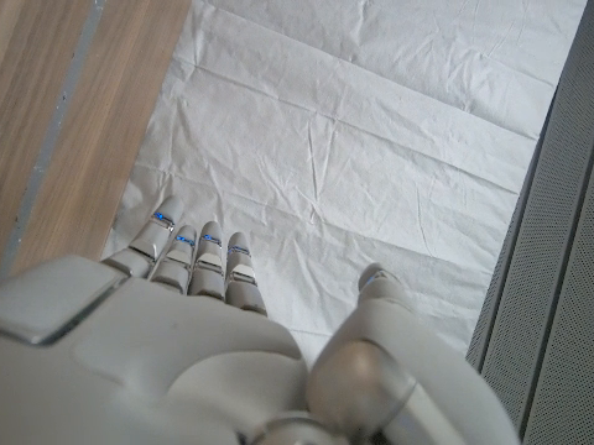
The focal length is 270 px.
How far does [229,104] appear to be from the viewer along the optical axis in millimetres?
516

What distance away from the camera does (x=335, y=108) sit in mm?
587

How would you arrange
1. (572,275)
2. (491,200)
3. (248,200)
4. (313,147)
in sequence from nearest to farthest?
(248,200), (313,147), (491,200), (572,275)

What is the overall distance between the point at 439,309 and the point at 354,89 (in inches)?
19.35

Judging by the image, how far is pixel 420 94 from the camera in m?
0.646

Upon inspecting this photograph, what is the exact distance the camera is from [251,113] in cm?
53.0

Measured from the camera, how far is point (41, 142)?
0.648ft

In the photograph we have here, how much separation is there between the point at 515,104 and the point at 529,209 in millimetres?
867

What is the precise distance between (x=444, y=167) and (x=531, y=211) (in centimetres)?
99.1

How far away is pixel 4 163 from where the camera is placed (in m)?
0.165

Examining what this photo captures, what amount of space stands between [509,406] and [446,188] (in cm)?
106.1

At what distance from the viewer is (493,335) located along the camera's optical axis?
1.360 meters

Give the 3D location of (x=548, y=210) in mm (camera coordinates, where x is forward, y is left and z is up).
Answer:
(1332, -1027, 43)

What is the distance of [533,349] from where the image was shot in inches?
48.28

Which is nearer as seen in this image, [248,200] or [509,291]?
[248,200]

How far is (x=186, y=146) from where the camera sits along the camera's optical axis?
1.570 ft

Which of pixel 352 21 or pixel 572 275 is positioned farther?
pixel 572 275

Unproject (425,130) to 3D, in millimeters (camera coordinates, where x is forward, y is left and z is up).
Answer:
(653, -269, 184)

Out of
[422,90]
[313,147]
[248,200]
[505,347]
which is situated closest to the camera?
[248,200]

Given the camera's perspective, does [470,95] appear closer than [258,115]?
No

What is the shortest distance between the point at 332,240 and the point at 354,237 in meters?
0.050

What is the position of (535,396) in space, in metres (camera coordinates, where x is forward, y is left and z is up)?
(1.178, -0.876, -0.606)

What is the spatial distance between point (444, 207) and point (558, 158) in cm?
105.9
